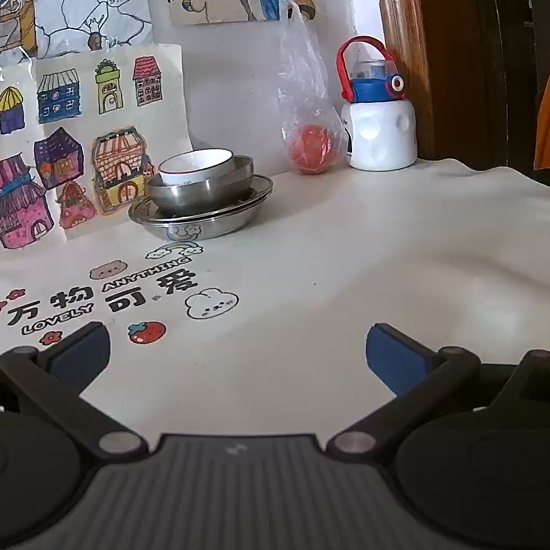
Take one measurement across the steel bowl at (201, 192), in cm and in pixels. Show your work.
Actual size ≈ 11.2 cm
Edges: (152, 200), (252, 177)
Size in the image = sqrt((252 - 152)^2 + (200 - 177)^2) = 103 px
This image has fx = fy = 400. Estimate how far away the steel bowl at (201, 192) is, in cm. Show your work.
Distance from the camera = focal length * actual size / size in the image = 400 * 11.2 / 103 = 43.5 cm
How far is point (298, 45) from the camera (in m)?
0.516
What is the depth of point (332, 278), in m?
0.309
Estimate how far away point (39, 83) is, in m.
0.417
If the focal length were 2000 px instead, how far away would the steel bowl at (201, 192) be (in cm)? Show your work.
Distance from the camera = focal length * actual size / size in the image = 2000 * 11.2 / 103 = 217.5 cm
